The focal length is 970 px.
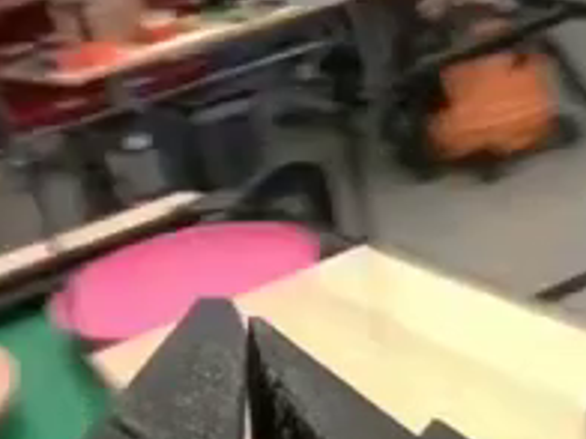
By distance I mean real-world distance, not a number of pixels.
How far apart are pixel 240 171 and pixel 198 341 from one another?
3.025 metres

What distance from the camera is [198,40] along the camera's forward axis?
294.0cm

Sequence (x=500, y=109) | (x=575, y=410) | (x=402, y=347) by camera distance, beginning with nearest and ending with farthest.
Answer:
(x=575, y=410) < (x=402, y=347) < (x=500, y=109)

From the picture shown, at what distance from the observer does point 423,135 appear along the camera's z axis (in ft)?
10.703

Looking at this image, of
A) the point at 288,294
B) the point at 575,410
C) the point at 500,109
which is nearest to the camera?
the point at 575,410

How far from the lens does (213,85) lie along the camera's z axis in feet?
10.786

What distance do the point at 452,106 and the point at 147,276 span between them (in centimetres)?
264.5

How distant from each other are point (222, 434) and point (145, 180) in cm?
285.5

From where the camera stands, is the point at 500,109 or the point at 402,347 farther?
the point at 500,109

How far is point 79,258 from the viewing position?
0.801 metres

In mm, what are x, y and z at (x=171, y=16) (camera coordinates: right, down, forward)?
(-420, -698, 3282)

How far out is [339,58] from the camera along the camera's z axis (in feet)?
13.443

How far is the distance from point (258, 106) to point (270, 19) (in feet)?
0.913

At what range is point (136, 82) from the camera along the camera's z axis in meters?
3.129

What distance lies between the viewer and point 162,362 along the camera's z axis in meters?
0.088

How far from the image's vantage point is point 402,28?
335.3 centimetres

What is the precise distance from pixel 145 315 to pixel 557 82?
306.8 cm

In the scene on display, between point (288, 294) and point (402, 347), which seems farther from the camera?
point (288, 294)

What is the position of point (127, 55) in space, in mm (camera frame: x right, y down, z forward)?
(-505, -497, 2879)

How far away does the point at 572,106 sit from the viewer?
351.7cm

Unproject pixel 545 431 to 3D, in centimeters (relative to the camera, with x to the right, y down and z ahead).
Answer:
(9.2, 7.9, 39.0)

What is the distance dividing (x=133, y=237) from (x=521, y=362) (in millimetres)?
453
